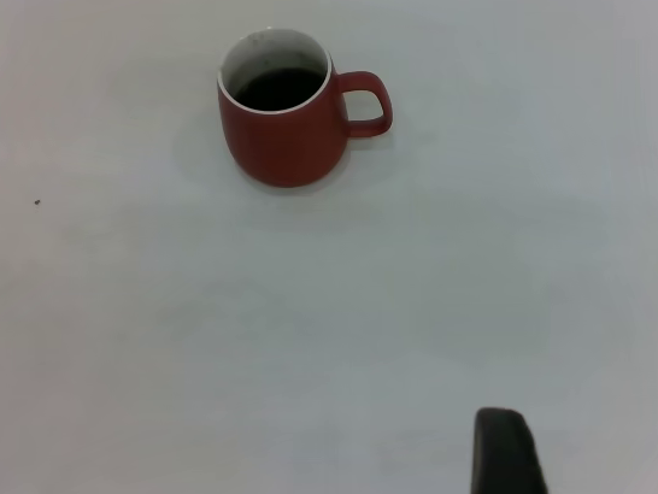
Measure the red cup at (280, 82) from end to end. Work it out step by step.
Actual span ~ 11.3 cm
Endpoints: (247, 36), (338, 161)
Apparent span = sqrt((338 - 247)**2 + (161 - 36)**2) = 155 px
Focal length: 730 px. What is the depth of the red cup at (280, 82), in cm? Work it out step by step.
Depth = focal length * actual span / apparent span = 730 * 11.3 / 155 = 53.2 cm
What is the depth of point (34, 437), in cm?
48.4
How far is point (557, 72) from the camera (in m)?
0.630
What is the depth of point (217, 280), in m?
0.538
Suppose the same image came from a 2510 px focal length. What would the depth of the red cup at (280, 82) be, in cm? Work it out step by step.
Depth = focal length * actual span / apparent span = 2510 * 11.3 / 155 = 183.0 cm
